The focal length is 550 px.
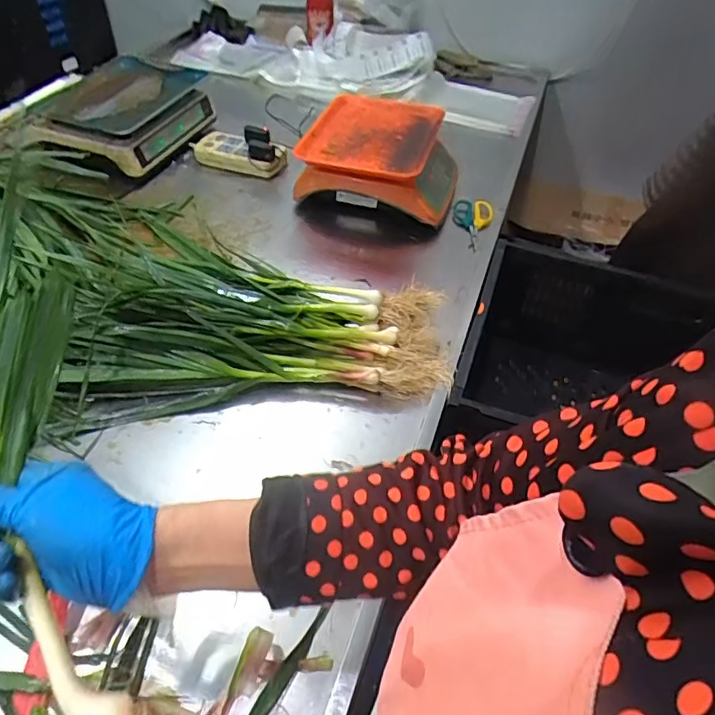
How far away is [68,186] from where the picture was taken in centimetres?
102.9

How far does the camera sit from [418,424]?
0.718m

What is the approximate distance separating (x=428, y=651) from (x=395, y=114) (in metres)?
1.044

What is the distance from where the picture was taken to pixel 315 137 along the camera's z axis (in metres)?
1.047

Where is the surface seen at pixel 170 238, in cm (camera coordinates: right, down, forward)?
(-33.0, -21.1, 96.5)

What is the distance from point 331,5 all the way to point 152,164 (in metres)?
0.708

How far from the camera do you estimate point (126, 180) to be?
42.26 inches

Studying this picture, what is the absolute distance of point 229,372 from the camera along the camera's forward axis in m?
0.735

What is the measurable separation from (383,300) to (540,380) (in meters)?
0.425

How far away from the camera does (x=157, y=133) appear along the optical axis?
109.0 cm

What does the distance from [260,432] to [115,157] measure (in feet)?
2.224

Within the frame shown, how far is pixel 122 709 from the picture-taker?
0.319 meters

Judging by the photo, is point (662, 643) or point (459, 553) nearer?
point (662, 643)

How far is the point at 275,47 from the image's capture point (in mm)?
1487

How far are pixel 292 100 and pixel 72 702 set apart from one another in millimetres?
1366

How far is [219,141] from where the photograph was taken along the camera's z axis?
3.760 feet

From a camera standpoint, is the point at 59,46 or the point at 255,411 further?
the point at 59,46

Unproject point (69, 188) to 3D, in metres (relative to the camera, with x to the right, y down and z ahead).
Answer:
(-0.542, -0.318, 1.030)

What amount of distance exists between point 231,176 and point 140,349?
1.785ft

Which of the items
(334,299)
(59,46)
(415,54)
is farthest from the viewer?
(59,46)

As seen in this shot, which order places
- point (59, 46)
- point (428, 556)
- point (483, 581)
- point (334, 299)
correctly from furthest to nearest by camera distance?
1. point (59, 46)
2. point (334, 299)
3. point (428, 556)
4. point (483, 581)

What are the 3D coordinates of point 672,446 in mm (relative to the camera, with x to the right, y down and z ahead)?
(118, 33, 205)

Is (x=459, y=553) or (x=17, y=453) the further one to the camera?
(x=17, y=453)
